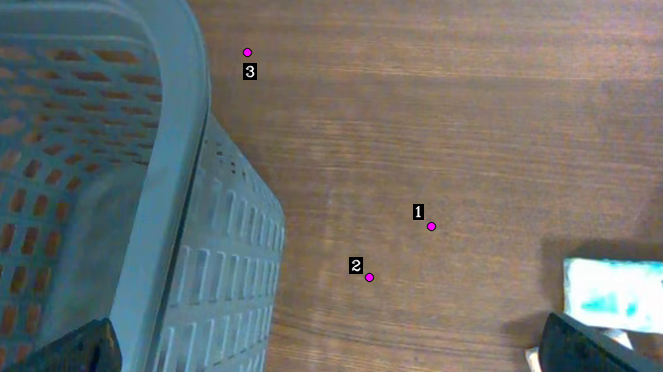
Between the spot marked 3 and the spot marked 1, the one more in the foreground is the spot marked 1.
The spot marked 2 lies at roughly 407 mm from the camera.
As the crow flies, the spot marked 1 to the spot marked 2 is 77 mm.
